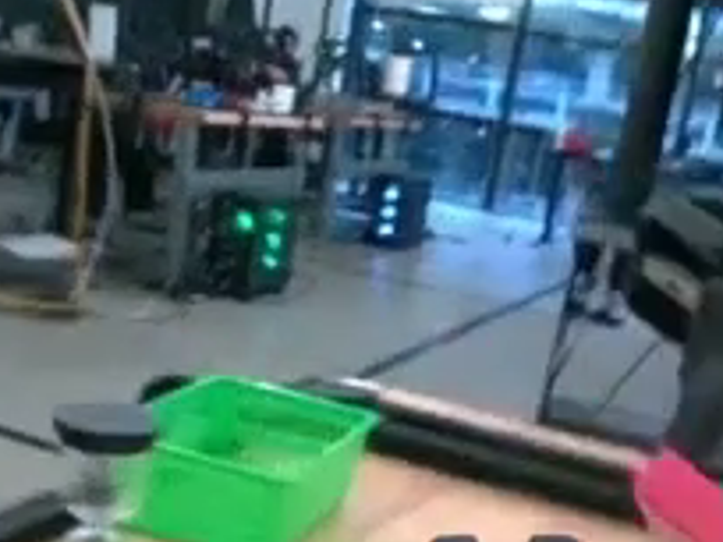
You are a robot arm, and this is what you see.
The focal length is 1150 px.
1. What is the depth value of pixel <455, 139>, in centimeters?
approximately 501.0 cm
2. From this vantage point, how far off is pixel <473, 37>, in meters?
approximately 4.948 m
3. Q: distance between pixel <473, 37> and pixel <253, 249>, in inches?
approximately 51.7 in
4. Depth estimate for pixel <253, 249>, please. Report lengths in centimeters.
approximately 464.1 cm
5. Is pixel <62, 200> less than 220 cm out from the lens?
nope
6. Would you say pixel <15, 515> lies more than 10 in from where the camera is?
yep
